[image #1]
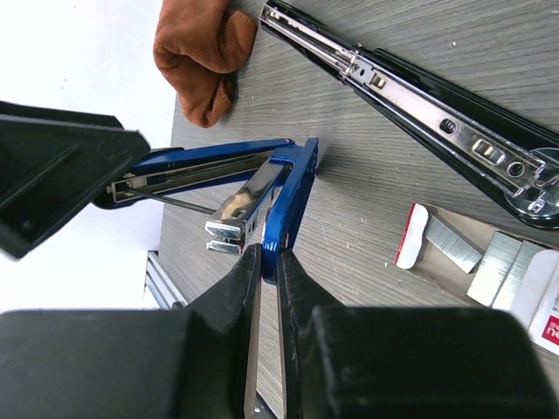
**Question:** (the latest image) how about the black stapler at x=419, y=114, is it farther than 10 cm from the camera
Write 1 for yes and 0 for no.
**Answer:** 1

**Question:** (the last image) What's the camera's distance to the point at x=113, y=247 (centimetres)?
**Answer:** The depth is 66.7 cm.

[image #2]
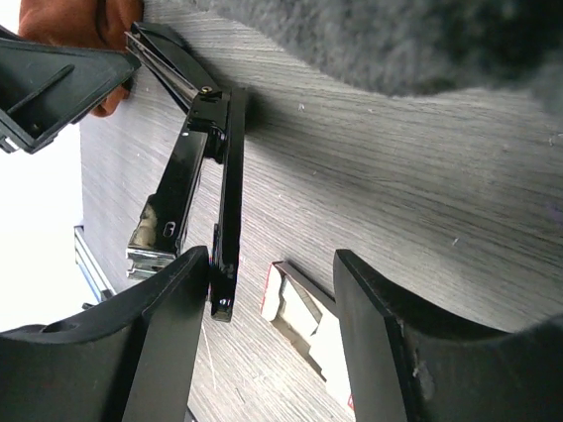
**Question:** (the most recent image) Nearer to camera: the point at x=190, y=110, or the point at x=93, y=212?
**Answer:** It's the point at x=190, y=110.

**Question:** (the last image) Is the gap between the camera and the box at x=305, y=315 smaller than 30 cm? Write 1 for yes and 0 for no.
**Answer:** 1

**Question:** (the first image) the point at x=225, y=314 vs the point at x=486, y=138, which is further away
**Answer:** The point at x=486, y=138, it's more distant.

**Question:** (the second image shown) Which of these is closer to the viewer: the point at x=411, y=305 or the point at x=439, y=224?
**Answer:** The point at x=411, y=305 is the nearer one.

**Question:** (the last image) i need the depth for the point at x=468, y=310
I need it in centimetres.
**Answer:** Looks like 14.6 cm.

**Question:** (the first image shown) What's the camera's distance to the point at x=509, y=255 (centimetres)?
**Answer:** I'd estimate 15.2 cm.

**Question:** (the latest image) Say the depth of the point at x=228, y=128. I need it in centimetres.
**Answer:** Roughly 19.4 cm.

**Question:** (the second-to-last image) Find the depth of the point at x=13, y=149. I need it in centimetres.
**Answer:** 15.9 cm or so.

